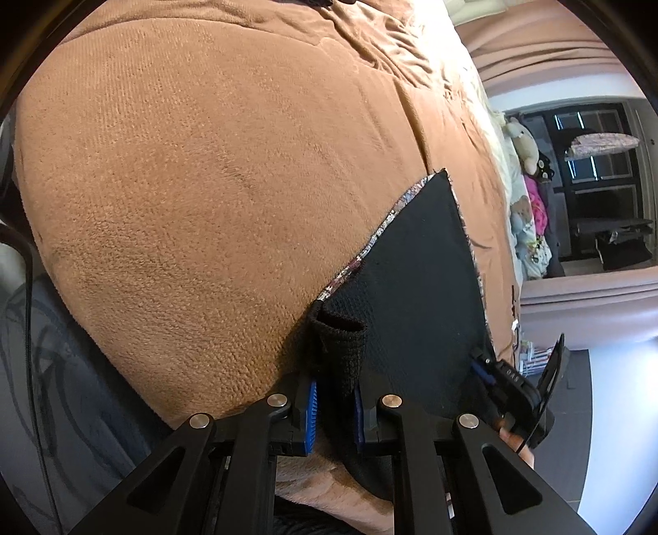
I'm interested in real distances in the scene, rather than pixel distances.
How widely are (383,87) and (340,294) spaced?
26.5 centimetres

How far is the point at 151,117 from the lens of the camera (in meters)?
0.064

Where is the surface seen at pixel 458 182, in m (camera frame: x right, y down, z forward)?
(0.228, -0.180, 0.378)

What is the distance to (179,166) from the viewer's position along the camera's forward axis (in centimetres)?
7.6

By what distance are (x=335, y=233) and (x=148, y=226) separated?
0.317ft

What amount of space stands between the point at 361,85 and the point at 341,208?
0.516 feet

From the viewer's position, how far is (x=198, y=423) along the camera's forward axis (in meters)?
0.061

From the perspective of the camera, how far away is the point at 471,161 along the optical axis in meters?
0.500

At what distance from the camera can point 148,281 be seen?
68 millimetres

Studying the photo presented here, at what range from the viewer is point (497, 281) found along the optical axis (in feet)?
1.756

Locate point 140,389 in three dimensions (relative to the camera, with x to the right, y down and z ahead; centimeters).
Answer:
(-6.5, 3.6, 6.2)

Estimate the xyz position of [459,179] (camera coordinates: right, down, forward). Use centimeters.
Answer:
(23.6, -19.0, 38.6)

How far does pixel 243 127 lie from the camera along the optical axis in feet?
0.323

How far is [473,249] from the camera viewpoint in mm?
397

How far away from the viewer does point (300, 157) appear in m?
0.124

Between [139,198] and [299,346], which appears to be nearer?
[139,198]

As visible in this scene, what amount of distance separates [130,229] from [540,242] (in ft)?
6.519

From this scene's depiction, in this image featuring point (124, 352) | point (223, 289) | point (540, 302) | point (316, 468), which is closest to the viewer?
point (124, 352)

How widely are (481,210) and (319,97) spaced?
1.580 ft

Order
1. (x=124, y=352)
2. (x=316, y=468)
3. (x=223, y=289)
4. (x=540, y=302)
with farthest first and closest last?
(x=540, y=302), (x=316, y=468), (x=223, y=289), (x=124, y=352)

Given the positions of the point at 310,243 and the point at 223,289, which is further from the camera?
the point at 310,243

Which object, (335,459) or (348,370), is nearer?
(348,370)

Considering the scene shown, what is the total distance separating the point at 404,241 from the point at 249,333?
13.7cm
